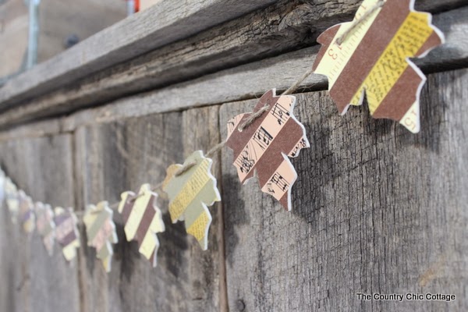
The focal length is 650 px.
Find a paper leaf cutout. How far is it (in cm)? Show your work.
Position in the image: (268, 147)
Edges: (268, 92), (271, 195)
Span in pixels = √((271 - 268)² + (195 - 92)²) = 103 px
Real span ≈ 7.8 cm
Distance from the camera = focal length × real span / span in pixels = 650 × 7.8 / 103 = 49.2 cm
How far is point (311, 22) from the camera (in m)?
0.472
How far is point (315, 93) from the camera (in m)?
0.495
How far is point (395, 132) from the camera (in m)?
0.450
